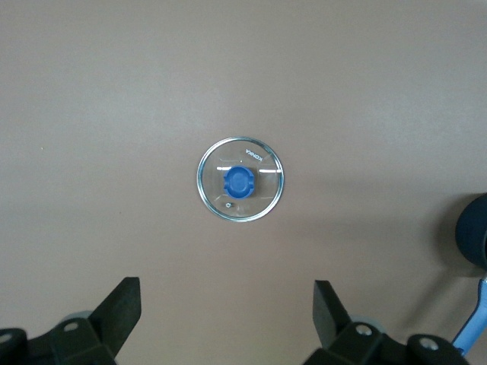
Operator: What is the fingertip distance to the lid? (in centimeters) Answer in JSON.
Robot: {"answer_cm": 37.9}
